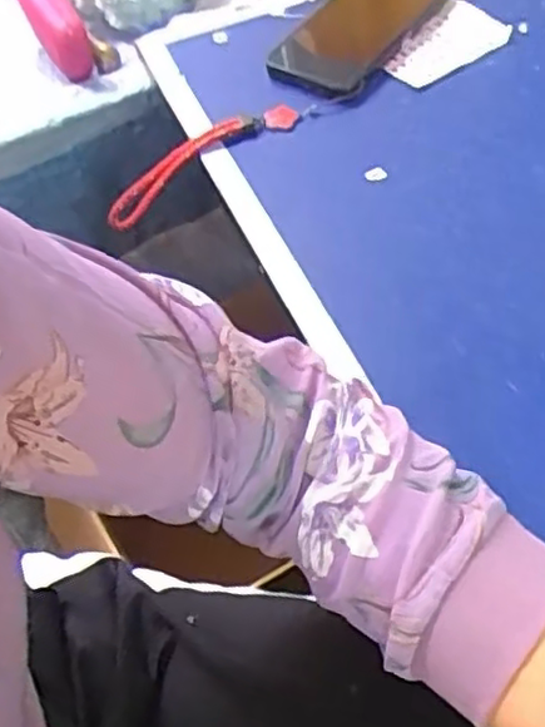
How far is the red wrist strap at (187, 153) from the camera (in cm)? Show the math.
Endpoints: (107, 220), (290, 107)
Real size ≈ 15.6 cm
Size in pixels = √((290 − 107)² + (220 − 107)²) = 215 px
Focal length ≈ 820 px
Distance = focal length × real size ÷ size in pixels = 820 × 15.6 ÷ 215 = 59.5 cm
